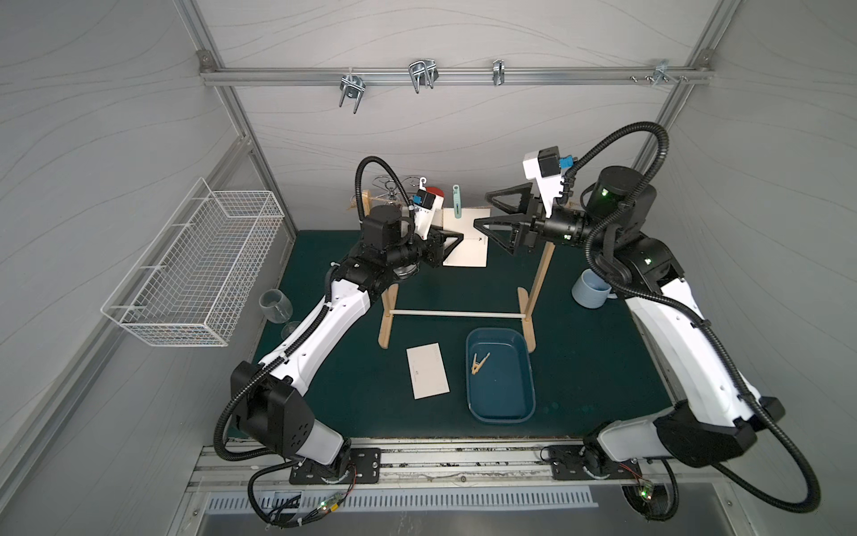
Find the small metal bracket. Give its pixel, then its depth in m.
(499, 77), 0.796 m
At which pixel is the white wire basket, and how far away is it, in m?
(210, 257), 0.736 m
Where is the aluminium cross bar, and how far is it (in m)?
(694, 75), 0.806 m
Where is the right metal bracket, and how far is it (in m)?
(661, 73), 0.786 m
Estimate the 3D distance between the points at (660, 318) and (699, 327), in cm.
4.6
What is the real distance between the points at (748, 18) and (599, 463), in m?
1.023
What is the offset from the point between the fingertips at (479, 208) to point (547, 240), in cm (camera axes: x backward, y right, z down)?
3.5, 10.0, 5.4
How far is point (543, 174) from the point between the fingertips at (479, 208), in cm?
12.1
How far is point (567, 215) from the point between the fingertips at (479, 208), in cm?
13.7
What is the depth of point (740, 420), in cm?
38.6
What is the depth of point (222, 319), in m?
0.588
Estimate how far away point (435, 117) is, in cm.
92.0
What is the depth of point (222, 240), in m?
0.770
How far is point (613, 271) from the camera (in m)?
0.435
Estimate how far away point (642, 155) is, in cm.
101.2
